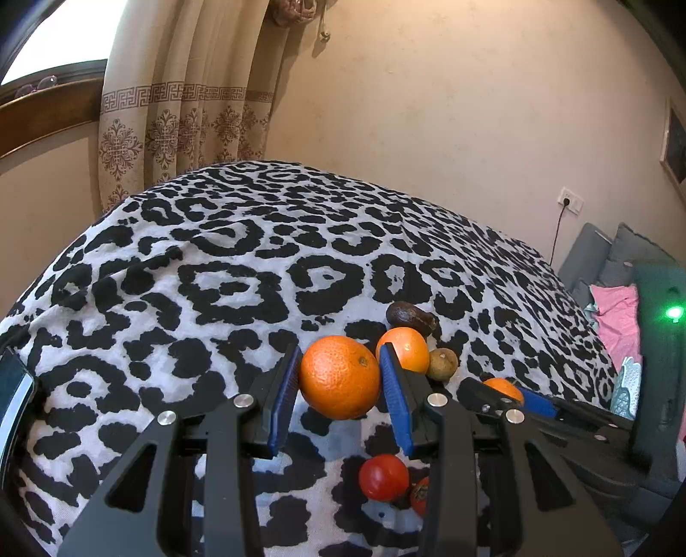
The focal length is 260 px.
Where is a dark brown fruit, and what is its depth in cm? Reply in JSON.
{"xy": [401, 314], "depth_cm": 19.5}
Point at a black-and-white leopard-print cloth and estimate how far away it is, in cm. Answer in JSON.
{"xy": [184, 294], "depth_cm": 18.3}
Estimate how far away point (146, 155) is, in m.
0.448
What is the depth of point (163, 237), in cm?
21.7
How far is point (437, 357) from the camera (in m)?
0.177
